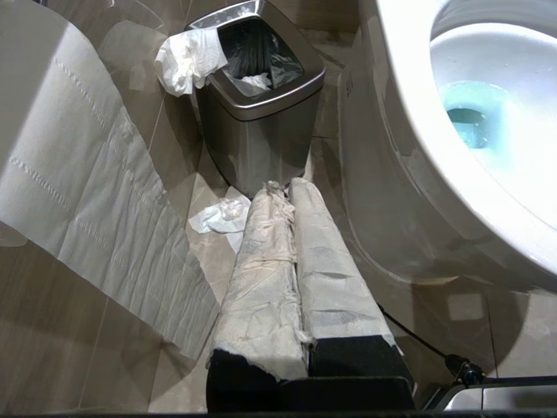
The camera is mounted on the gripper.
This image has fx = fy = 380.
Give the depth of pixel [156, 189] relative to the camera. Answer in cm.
~30.4 centimeters

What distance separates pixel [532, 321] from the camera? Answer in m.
~0.785 meters

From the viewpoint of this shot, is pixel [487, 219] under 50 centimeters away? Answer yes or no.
yes

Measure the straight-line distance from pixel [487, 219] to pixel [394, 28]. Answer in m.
~0.265 meters

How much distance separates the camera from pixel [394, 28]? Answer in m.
~0.480 meters

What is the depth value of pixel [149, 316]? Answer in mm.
~337 millimeters

